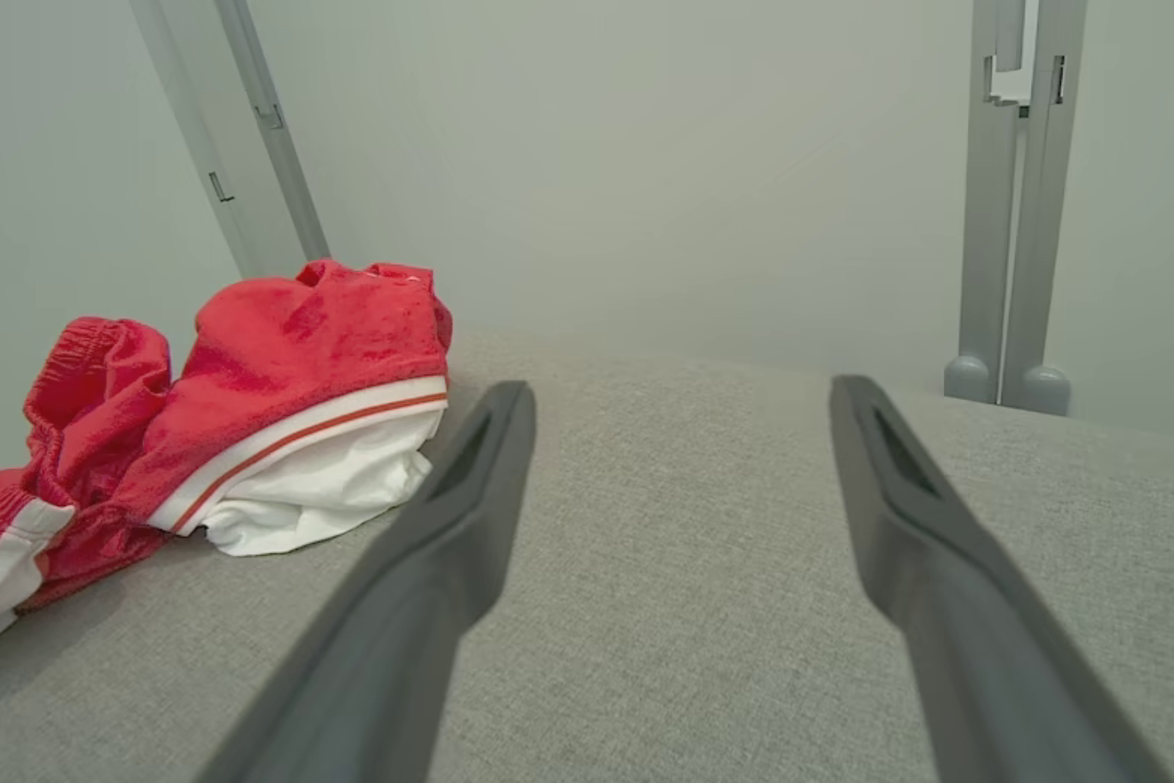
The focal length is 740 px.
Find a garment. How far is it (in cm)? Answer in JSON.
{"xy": [290, 429], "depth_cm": 35.6}
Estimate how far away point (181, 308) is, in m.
0.846
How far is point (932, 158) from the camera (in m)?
0.629
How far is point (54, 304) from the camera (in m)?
0.752
